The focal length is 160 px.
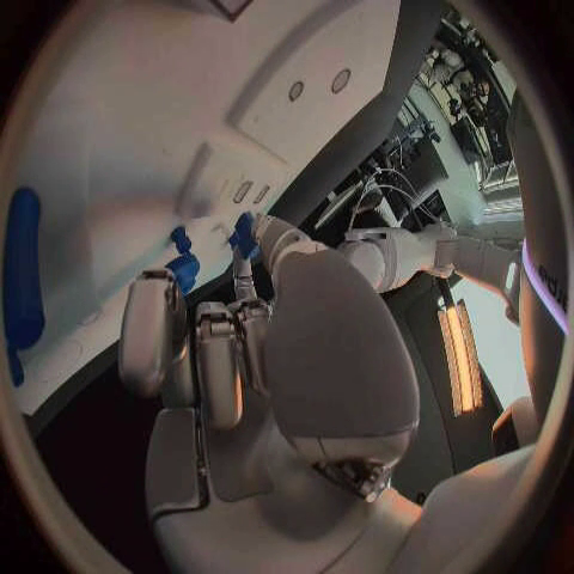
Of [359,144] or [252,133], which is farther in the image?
[359,144]

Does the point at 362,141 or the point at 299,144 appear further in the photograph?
the point at 362,141

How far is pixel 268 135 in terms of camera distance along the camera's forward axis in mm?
103

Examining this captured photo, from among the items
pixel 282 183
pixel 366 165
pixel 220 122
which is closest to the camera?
pixel 220 122

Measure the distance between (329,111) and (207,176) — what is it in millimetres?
131

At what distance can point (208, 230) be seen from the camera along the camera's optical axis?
0.529 feet

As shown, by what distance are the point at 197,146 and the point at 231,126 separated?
23 mm

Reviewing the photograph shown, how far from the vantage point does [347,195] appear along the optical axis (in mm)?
1344

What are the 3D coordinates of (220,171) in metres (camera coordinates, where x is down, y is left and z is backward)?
(-0.066, 0.044, -0.099)

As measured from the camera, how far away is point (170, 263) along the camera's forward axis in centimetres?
14.0

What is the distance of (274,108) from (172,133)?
0.065m

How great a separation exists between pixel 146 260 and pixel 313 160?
235mm

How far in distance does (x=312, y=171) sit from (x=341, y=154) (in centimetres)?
8.7

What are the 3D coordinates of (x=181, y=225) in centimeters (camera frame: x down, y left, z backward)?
(-4.2, 8.7, -11.9)

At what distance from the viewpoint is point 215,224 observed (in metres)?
0.163

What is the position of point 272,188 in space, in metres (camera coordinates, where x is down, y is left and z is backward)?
(-0.097, 0.013, -0.183)

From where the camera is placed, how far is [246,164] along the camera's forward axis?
0.381ft

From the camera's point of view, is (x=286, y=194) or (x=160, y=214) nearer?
(x=160, y=214)

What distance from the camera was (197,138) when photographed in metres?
0.070

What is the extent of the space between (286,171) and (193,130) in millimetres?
135

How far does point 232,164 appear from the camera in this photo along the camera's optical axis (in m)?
0.103

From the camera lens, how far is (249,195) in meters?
0.157

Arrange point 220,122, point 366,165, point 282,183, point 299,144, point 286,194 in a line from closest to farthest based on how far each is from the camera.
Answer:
point 220,122 < point 299,144 < point 282,183 < point 286,194 < point 366,165
